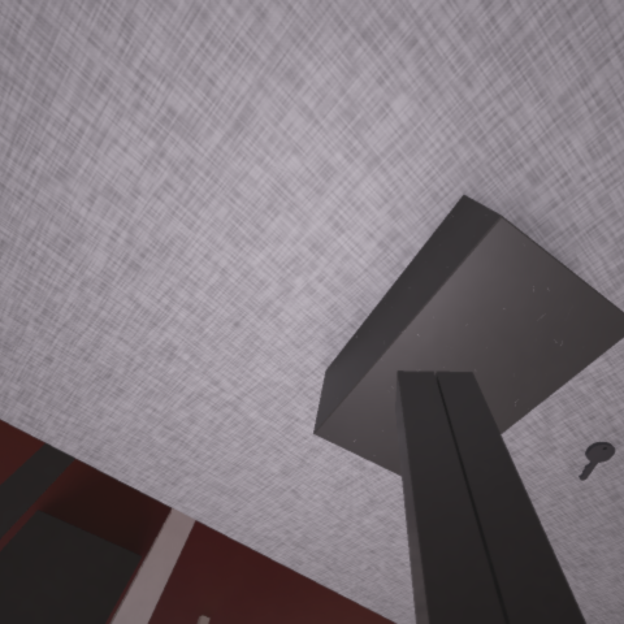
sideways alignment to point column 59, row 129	left: 22 cm
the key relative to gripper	right: 22 cm, down: 22 cm, forward: 15 cm
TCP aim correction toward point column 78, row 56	left: 19 cm, up: 11 cm
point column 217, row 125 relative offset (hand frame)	left: 12 cm, up: 8 cm, forward: 16 cm
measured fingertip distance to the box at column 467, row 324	10 cm
